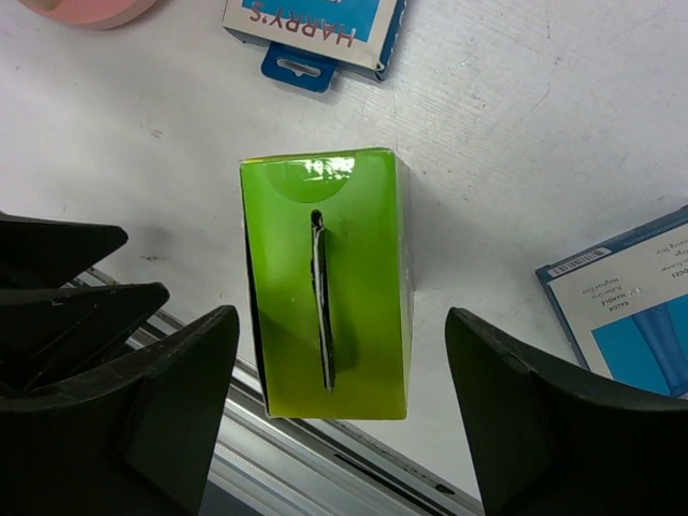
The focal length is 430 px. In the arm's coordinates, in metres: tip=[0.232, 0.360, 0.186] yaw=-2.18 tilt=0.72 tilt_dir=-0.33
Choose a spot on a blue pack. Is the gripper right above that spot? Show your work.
Blue pack: pixel (314, 37)
Going straight down, the gripper lands at: (333, 310)
Error right in the image ~ -0.050 m
Error up in the image ~ 0.137 m
Image right, in the arm's axes = (cos(yaw), sin(yaw)) = (cos(-2.18), sin(-2.18)) = (-0.572, -0.820)
Image up, in the arm's axes = (-sin(yaw), cos(yaw)) = (0.820, -0.572)
Move = error right * image right + error up * image up = -0.050 * (-0.572, -0.820) + 0.137 * (0.820, -0.572) = (0.141, -0.037) m
New position = tip + move = (0.232, 0.360) + (0.141, -0.037) = (0.373, 0.323) m
Distance to move = sqrt(0.141**2 + (-0.037)**2) = 0.146 m
Lined up (within 0.02 m)? 0.146 >= 0.02, so no
